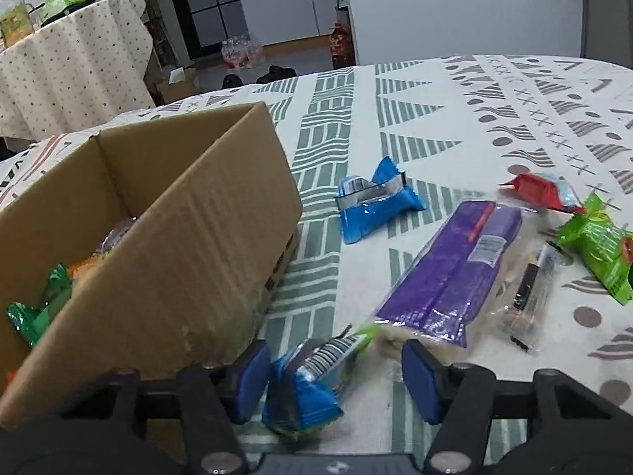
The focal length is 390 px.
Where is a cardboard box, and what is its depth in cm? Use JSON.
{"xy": [184, 288], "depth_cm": 13.6}
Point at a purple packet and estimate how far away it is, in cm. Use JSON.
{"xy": [442, 293], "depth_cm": 17.6}
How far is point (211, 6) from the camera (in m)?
2.661
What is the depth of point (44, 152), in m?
0.603
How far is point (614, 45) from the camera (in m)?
0.943
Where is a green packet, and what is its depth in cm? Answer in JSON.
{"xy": [30, 322], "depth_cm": 18.0}
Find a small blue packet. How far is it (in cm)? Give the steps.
Pixel: (366, 203)
Opposite edges: (362, 177), (384, 223)
Size in the image = sqrt((384 - 362)^2 + (223 - 177)^2) = 51 px
Physical size: about 3.3 cm
Depth = focal length * physical size / size in the image = 390 * 3.3 / 51 = 25.2 cm
